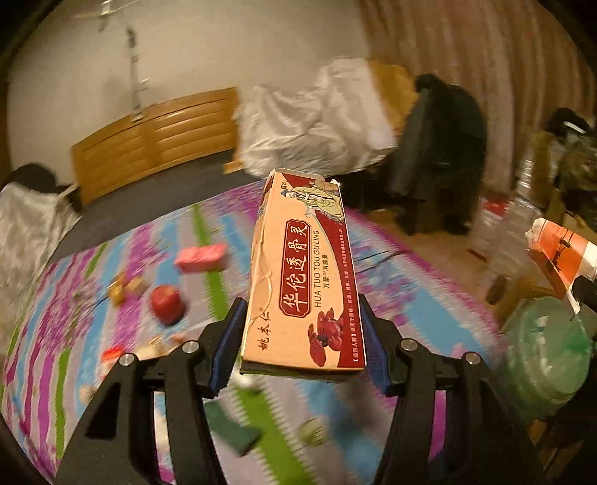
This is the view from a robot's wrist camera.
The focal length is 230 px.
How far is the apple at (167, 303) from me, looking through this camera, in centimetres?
37.3 centimetres
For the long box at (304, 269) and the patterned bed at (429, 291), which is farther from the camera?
the patterned bed
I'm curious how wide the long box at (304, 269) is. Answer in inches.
2.0 inches
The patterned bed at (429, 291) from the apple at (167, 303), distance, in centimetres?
49.9 centimetres
